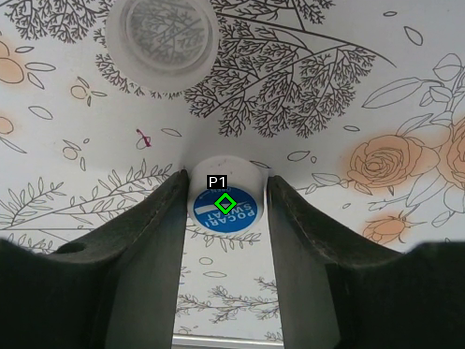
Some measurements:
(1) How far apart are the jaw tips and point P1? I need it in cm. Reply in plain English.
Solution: About 1.5 cm.
